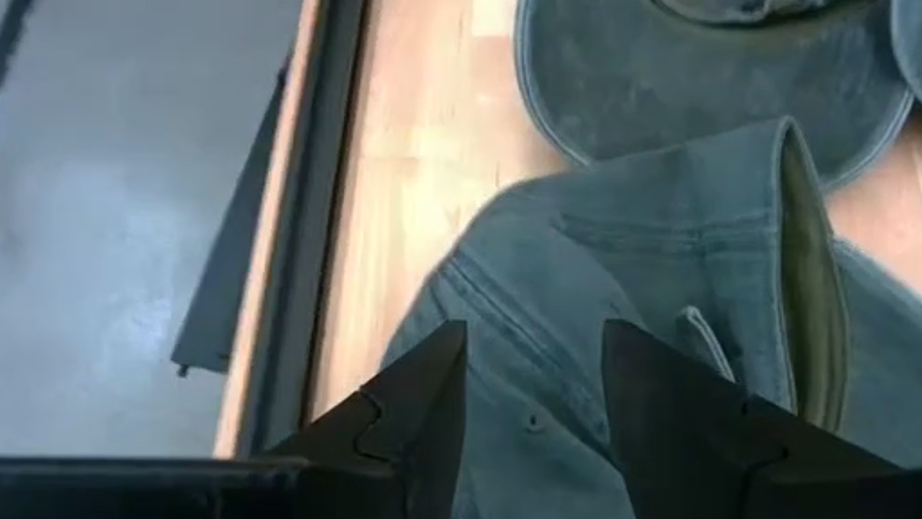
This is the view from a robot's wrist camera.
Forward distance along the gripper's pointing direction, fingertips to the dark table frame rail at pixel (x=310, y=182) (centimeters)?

14.4 cm.

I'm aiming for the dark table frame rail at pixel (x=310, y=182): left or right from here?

Left!

